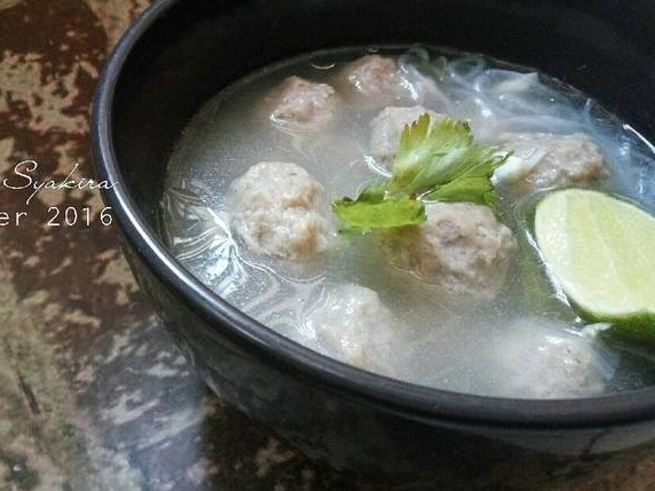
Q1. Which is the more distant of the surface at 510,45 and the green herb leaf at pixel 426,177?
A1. the surface at 510,45

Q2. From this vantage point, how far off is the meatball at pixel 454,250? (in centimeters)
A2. 29.0 cm

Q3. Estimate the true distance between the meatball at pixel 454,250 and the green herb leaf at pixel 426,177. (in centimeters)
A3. 1.9 cm

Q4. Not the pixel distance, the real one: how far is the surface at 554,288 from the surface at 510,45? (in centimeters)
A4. 8.4 cm

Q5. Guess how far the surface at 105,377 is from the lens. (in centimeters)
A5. 31.8 cm

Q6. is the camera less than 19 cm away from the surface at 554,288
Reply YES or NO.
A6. NO

